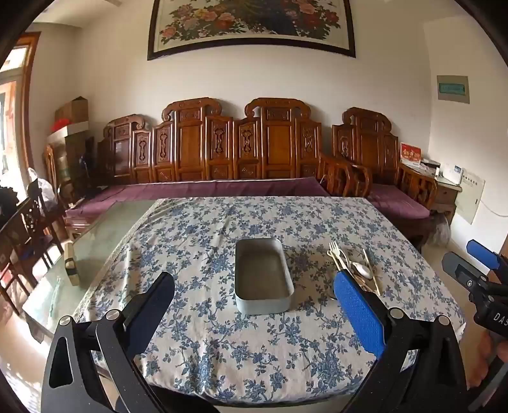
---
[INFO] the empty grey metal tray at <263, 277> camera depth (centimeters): 47
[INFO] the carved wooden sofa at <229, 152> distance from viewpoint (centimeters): 150
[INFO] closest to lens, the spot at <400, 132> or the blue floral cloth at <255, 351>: blue floral cloth at <255, 351>
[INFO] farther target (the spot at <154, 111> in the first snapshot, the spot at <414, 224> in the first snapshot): spot at <154, 111> in the first snapshot
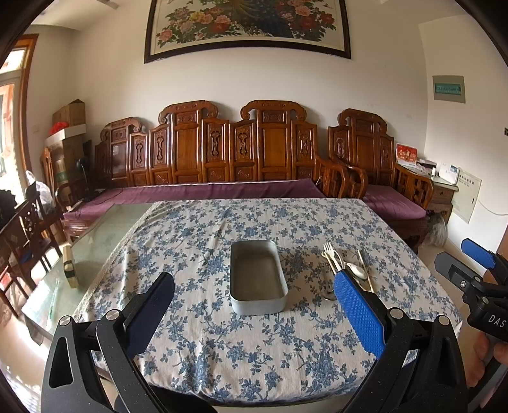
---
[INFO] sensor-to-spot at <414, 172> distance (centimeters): 129
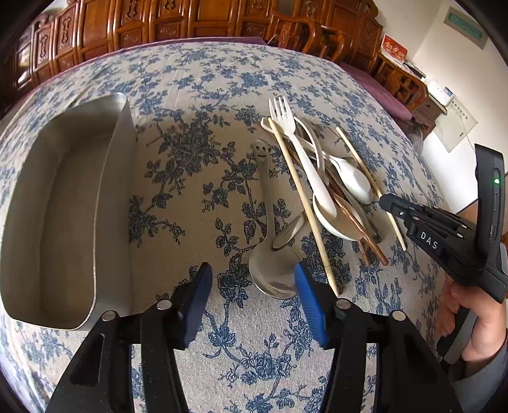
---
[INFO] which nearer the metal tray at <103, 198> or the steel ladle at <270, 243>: metal tray
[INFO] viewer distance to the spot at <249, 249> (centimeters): 15
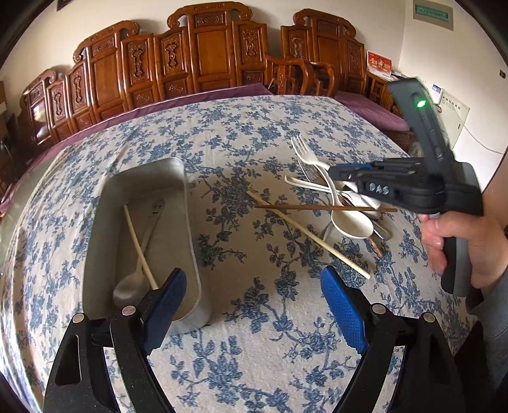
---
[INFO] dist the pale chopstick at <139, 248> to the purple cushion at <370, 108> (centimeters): 124
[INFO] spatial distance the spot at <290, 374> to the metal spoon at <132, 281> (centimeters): 18
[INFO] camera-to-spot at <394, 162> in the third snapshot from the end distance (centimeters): 148
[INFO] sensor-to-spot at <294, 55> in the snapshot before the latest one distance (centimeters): 44
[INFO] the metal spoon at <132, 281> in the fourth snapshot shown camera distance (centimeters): 17
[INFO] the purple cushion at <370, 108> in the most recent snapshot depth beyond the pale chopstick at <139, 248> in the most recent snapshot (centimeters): 70
